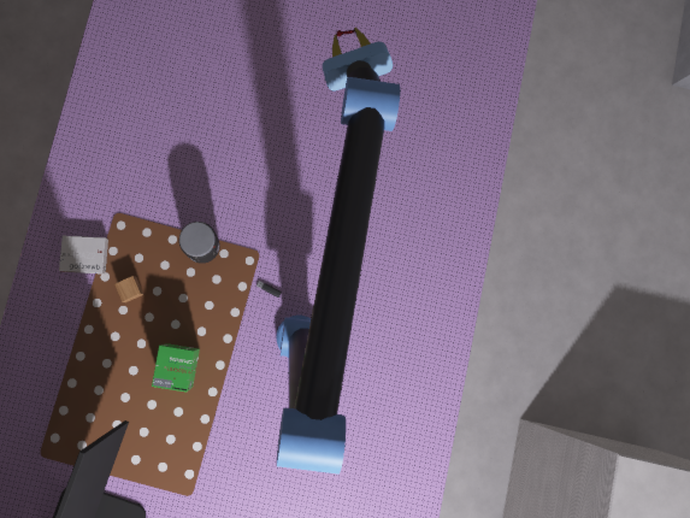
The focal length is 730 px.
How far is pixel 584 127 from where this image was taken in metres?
2.497

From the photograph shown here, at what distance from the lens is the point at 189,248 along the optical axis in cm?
133.8

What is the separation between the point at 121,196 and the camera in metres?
1.461

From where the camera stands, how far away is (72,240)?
55.53 inches

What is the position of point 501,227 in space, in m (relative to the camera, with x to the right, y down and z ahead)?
(0.515, -0.106, 2.432)

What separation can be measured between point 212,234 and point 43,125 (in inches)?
49.47

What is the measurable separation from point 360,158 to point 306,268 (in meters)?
0.550

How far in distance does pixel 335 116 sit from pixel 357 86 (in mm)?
531

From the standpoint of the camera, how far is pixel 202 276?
1462 millimetres

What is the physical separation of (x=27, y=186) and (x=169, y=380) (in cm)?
126.3

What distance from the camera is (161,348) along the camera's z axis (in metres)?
1.323

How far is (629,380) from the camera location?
2432 millimetres

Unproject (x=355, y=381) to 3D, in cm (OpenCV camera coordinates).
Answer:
(2.1, 24.6, 148.1)

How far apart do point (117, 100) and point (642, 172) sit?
70.77 inches

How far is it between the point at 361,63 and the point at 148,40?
2.027 feet

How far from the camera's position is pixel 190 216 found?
147.3cm

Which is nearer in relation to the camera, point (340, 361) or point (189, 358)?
point (340, 361)

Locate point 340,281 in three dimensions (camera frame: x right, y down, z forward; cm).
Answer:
(-0.6, 2.8, 91.0)

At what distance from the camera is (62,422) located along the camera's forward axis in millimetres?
1406
